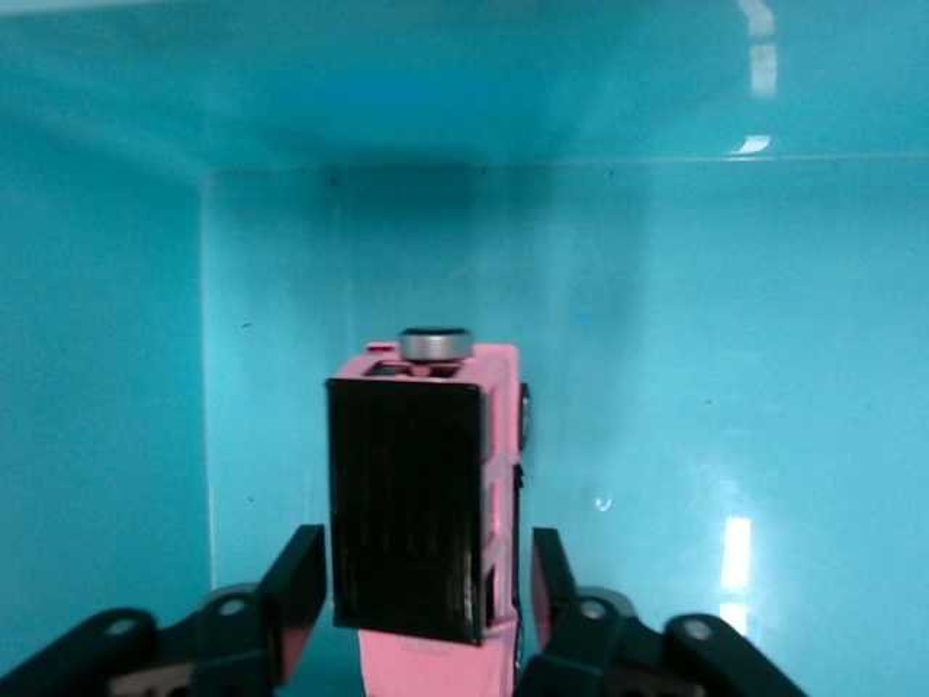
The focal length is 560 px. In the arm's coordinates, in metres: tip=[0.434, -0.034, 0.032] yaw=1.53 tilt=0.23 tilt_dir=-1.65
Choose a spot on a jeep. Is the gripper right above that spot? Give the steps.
Jeep: at (421, 510)
Spot straight below the gripper: (431, 555)
Offset right in the image ≈ 0.006 m
Offset up in the image ≈ 0.024 m
Image right, in the arm's axes = (cos(yaw), sin(yaw)) = (cos(1.53), sin(1.53)) = (0.041, 0.999)
Image up, in the arm's axes = (-sin(yaw), cos(yaw)) = (-0.999, 0.041)
Move = offset right × image right + offset up × image up = 0.006 × (0.041, 0.999) + 0.024 × (-0.999, 0.041) = (-0.024, 0.007) m
Target = tip + move = (0.434, -0.034) + (-0.024, 0.007) = (0.410, -0.027) m
Distance to move = √((-0.024)² + 0.007²) = 0.025 m
Lined up (within 0.02 m)? 0.025 ≥ 0.02, so no
